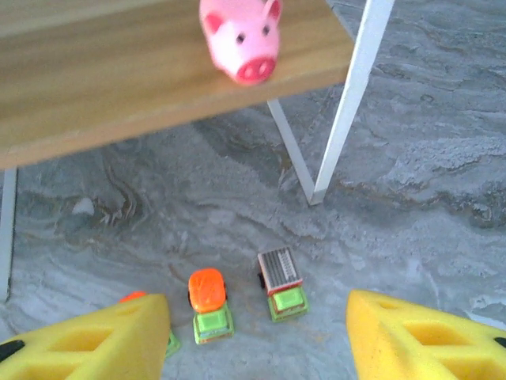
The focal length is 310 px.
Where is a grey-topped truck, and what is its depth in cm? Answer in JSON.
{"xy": [281, 273], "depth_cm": 22.4}
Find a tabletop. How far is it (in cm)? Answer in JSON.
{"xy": [411, 206], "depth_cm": 28.2}
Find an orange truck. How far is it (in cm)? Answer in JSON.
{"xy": [211, 304], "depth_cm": 21.8}
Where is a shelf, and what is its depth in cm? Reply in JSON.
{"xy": [96, 104], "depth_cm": 13.7}
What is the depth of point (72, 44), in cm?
15.6
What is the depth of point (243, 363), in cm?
23.0
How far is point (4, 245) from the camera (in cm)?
27.9
